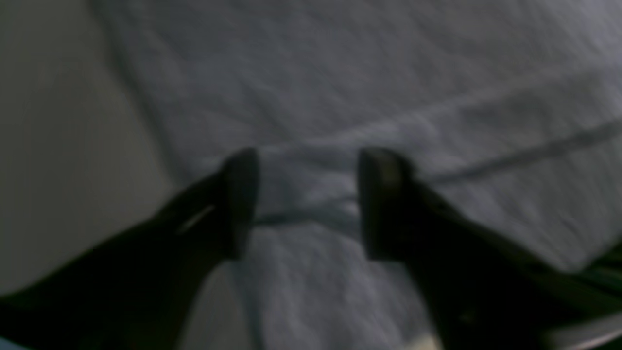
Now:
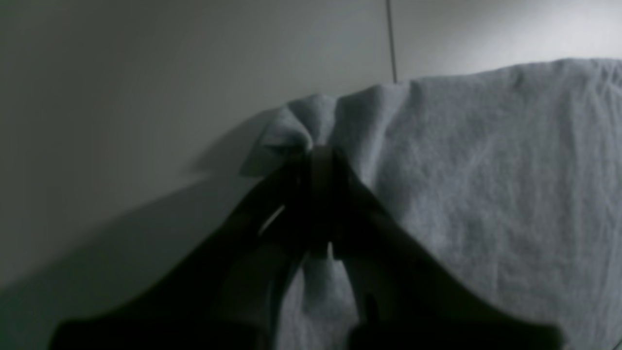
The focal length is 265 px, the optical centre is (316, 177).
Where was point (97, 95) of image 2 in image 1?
out of view
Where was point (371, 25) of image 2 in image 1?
out of view
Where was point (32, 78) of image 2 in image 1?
out of view
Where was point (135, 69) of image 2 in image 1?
out of view
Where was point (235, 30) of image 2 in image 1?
out of view
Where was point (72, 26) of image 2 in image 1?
out of view
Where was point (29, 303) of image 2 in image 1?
out of view
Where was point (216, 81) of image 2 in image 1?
out of view
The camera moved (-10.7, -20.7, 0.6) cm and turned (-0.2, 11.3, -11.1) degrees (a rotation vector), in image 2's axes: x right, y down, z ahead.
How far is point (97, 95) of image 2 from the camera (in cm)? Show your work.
Same point in image 1: out of view, so can't triangulate
Depth ≈ 9.3 cm
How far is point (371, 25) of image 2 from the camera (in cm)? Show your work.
Same point in image 1: out of view, so can't triangulate
Depth ≈ 11.8 cm
